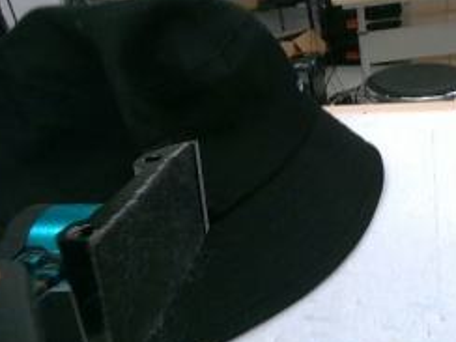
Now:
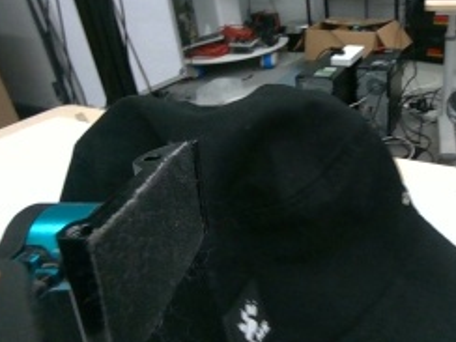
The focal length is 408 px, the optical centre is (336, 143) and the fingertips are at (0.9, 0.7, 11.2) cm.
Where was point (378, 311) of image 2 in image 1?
[287, 171]
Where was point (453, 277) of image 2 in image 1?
[350, 148]
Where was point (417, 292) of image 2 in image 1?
[320, 157]
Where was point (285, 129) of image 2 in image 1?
[180, 18]
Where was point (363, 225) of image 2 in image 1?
[263, 101]
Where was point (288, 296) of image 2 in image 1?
[205, 159]
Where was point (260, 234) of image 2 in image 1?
[172, 108]
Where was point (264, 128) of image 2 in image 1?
[158, 14]
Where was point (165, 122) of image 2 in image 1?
[72, 18]
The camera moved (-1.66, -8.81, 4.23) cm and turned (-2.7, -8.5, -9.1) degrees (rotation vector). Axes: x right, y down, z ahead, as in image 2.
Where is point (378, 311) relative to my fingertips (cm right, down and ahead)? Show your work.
In image 1: (287, 171)
Lens distortion: small
Corrected for the turn = (287, 171) rotated by (2.7, 8.5, 9.1) degrees = (345, 148)
Parallax in y = 148 - 311 = -163 px
Pixels from centre = 148 - 143 = 5 px
Depth = (focal length * move down - pixels from centre * move ahead) / parallax = (408 * (-8.81) - 5 * 4.23) / (-163) = (-3594.48 - 21.15) / (-163) = -3615.63 / (-163) = 22.2 cm
Right of the camera = (x - centre x) * depth / focal length = (378 - 336) * 22.2 / 408 = 2.3 cm
Down from the camera = (y - centre y) * depth / focal length = (311 - 143) * 22.2 / 408 = 9.1 cm
Offset = (right, down, depth) - fingertips = (2.3, 9.1, 22.2) - (0.9, 0.7, 11.2) = (1.4, 8.4, 11.0) cm
If I closed now, would that point be between the fingertips? no
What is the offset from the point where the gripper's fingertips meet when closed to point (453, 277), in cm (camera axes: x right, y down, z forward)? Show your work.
In image 1: (350, 148)
Lens distortion: small
Corrected for the turn = (350, 148) rotated by (2.7, 8.5, 9.1) degrees = (412, 136)
Parallax in y = 136 - 277 = -141 px
Pixels from centre = 136 - 143 = -7 px
Depth = (focal length * move down - pixels from centre * move ahead) / parallax = (408 * (-8.81) - (-7) * 4.23) / (-141) = (-3594.48 - (-29.61)) / (-141) = -3564.87 / (-141) = 25.3 cm
Right of the camera = (x - centre x) * depth / focal length = (453 - 336) * 25.3 / 408 = 7.3 cm
Down from the camera = (y - centre y) * depth / focal length = (277 - 143) * 25.3 / 408 = 8.3 cm
Offset = (right, down, depth) - fingertips = (7.3, 8.3, 25.3) - (0.9, 0.7, 11.2) = (6.4, 7.6, 14.1) cm
If I closed now, would that point be between the fingertips? no
